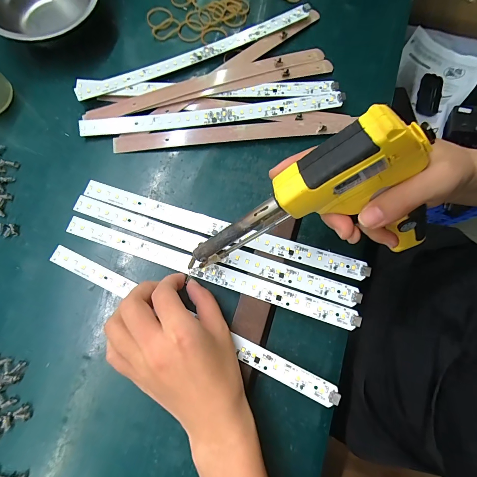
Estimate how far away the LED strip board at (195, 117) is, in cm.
30.9
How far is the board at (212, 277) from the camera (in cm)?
26.4
